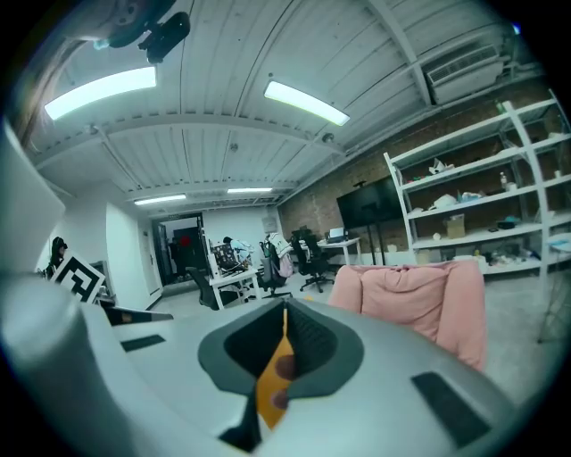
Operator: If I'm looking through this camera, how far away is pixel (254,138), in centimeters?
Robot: 205.7 centimeters
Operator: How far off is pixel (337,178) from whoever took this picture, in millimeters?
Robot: 3118 millimeters
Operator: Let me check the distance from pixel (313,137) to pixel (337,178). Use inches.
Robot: 49.6 inches
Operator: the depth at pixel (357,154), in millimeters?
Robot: 2490 millimeters
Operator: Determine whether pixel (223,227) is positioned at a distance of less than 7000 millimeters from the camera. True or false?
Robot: true
